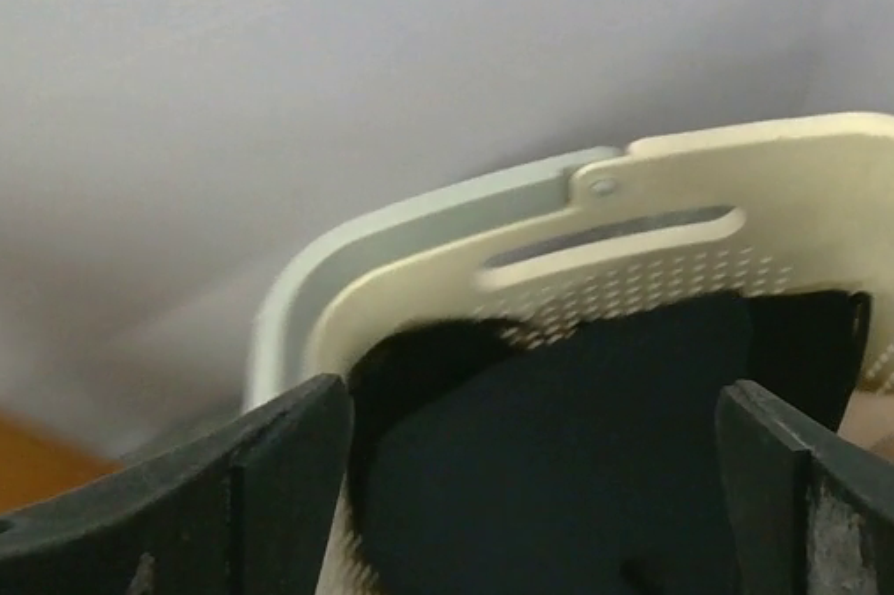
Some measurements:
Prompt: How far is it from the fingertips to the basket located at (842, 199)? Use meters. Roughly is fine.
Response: 0.20

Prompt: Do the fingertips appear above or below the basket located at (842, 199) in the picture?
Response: below

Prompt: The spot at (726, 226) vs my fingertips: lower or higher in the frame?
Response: higher

